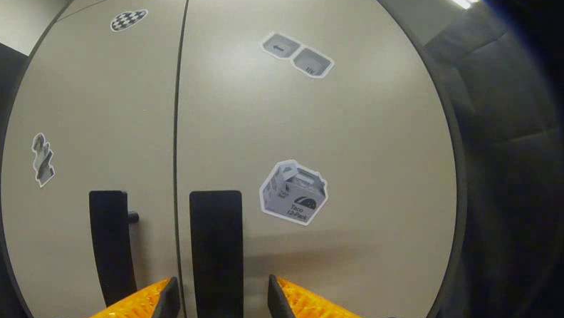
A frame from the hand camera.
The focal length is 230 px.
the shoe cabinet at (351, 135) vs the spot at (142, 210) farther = the shoe cabinet at (351, 135)
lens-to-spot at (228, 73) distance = 17.3 centimetres
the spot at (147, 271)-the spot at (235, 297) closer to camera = the spot at (235, 297)
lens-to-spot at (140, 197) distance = 14.4 centimetres
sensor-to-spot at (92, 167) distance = 14.2 centimetres
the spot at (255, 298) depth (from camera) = 14.1 centimetres
